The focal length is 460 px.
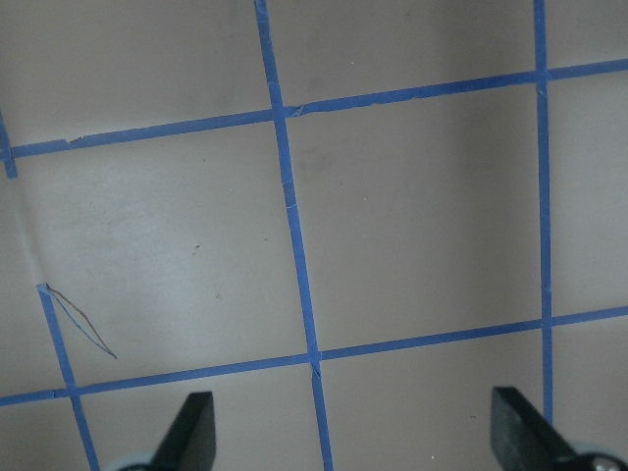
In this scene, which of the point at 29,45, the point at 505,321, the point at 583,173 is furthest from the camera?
the point at 505,321

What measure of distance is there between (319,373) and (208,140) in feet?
0.834

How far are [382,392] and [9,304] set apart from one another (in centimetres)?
38.0

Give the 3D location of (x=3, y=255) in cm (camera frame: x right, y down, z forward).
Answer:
(-29.4, 1.9, 42.7)

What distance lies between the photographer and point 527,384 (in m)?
0.480

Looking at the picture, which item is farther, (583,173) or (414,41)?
(583,173)

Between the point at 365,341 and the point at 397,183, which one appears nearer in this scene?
the point at 397,183

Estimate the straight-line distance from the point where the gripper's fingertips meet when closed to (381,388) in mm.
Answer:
335

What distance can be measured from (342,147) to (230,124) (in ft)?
0.340

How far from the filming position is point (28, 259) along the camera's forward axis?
16.91 inches

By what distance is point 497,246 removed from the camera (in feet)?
1.457

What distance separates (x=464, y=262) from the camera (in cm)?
44.7

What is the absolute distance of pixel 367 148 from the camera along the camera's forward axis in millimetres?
418

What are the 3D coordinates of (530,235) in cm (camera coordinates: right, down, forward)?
(20.8, 0.0, 44.3)

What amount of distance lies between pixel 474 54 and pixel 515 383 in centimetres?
33.2

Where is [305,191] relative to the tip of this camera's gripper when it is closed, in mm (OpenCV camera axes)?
(-21, -98, 265)

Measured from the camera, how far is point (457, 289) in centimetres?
45.3

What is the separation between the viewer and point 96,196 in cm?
41.9

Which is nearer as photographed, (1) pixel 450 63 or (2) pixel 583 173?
(1) pixel 450 63

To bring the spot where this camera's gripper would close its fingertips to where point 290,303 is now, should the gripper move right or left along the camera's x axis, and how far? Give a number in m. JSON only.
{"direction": "left", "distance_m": 0.037}

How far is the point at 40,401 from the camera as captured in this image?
18.25 inches

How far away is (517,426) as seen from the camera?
0.411 feet

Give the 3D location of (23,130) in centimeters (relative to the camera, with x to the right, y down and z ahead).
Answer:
(-26.0, -9.3, 40.3)

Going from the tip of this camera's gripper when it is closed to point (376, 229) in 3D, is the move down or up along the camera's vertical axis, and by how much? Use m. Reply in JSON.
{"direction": "up", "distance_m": 0.064}

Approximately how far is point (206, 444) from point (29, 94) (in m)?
0.387

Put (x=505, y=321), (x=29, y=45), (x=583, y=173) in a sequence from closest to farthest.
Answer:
(x=29, y=45) → (x=583, y=173) → (x=505, y=321)

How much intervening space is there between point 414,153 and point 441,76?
7.1 cm
